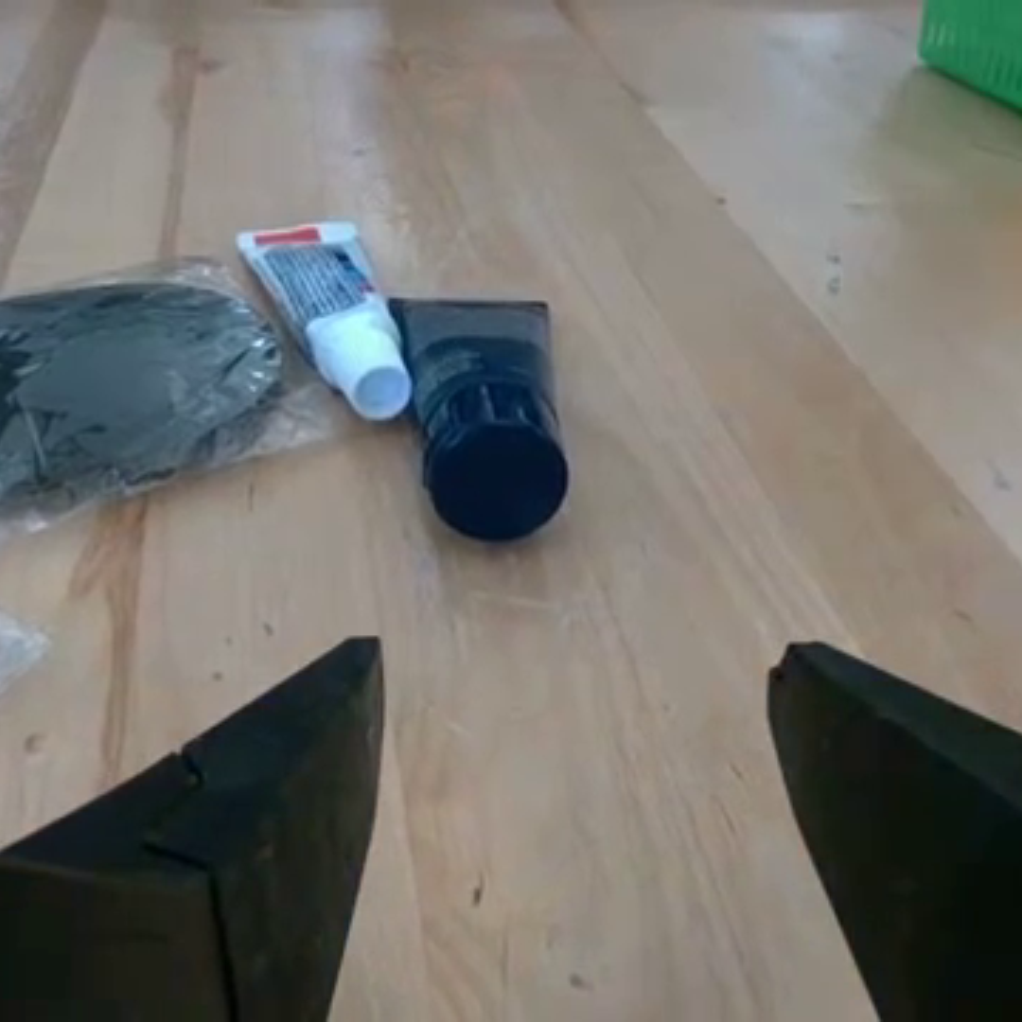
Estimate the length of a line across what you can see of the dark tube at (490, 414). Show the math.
True size ≈ 3.0 cm
Edge pixels: (415, 424), (553, 407)
Apparent size = √((553 - 415)² + (424 - 407)²) = 139 px
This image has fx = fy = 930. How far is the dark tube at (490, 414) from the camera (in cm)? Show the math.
Depth = focal length × true size / apparent size = 930 × 3.0 / 139 = 20.1 cm
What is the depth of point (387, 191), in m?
0.327
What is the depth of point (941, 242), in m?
0.321
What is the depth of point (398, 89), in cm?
40.2
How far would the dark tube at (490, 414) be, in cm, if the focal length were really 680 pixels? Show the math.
Depth = focal length × true size / apparent size = 680 × 3.0 / 139 = 14.7 cm
